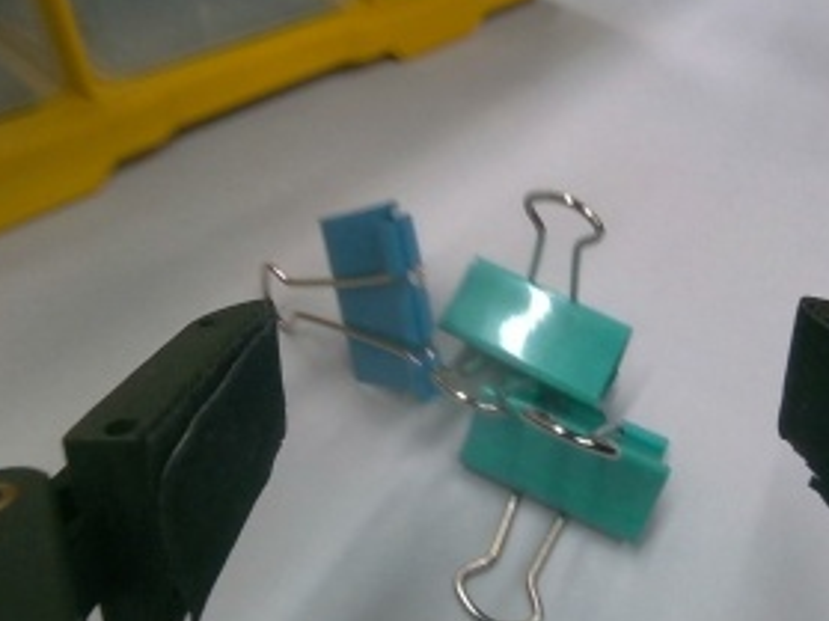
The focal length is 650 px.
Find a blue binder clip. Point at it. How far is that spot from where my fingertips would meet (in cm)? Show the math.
Where the fingertips would meet: pixel (521, 337), depth ≈ 11.4 cm
Blue binder clip: pixel (366, 236), depth ≈ 14.1 cm
Forward = object depth − fingertip depth = 14.1 − 11.4 = 2.7 cm
Right of the fingertips ≈ -3.1 cm
Down from the fingertips ≈ -2.0 cm
Distance = √(forward² + right² + down²) = √(2.7² + (-3.1)² + (-2.0)²) = 4.6 cm
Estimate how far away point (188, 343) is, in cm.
8.1
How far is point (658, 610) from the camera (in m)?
0.13
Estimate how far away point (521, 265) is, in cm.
20.2
